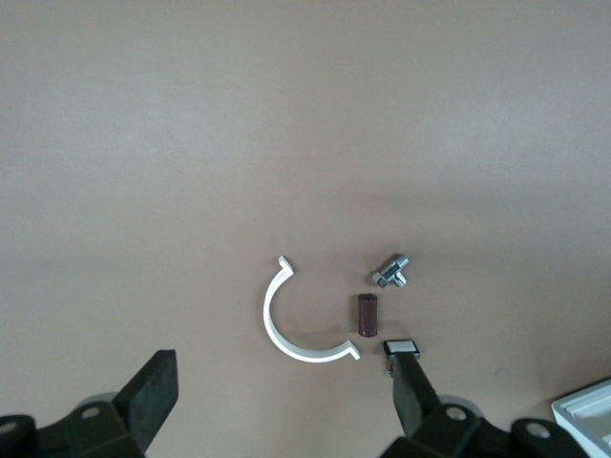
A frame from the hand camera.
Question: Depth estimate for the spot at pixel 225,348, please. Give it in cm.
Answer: 58.3 cm.

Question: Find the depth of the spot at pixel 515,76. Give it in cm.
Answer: 52.7 cm.

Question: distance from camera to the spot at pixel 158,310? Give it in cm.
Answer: 56.6 cm.

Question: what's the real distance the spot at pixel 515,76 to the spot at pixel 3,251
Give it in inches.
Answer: 30.9 in.

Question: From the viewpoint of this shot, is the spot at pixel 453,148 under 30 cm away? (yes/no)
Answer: No.

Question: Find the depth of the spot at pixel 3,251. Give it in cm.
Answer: 53.8 cm.

